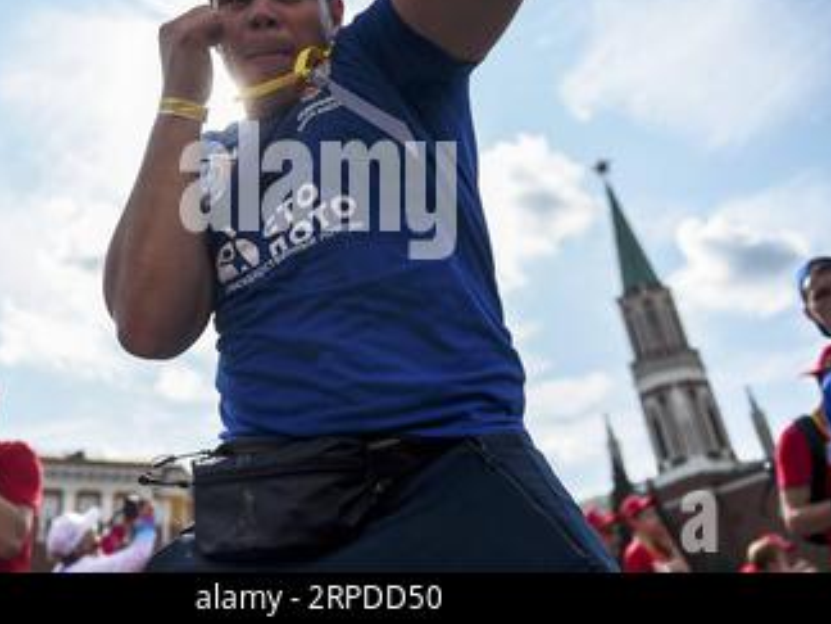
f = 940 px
By my estimate, the waist pouch is 1017 mm from the camera.
